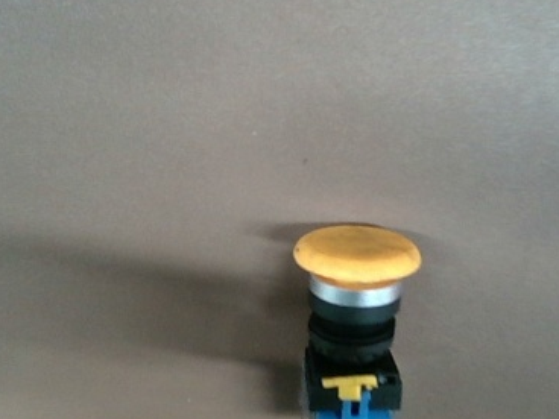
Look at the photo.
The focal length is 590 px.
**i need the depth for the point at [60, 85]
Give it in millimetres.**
184 mm

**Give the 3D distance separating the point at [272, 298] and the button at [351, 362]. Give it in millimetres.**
39 mm

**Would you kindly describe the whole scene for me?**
A push button with a yellow-orange mushroom-style cap lies on a plain brownish-grey surface. Below its cap are a silver ring and a black body, with yellow and blue parts near the bottom edge of the photo. A soft shadow stretches across the surface to the left.

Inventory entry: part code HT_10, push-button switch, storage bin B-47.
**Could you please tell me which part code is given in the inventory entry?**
HT_10

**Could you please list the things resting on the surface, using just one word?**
Button

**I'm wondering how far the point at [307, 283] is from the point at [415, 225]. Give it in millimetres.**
42 mm

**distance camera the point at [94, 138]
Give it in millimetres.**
188 mm

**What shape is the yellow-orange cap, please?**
Round, like a mushroom top

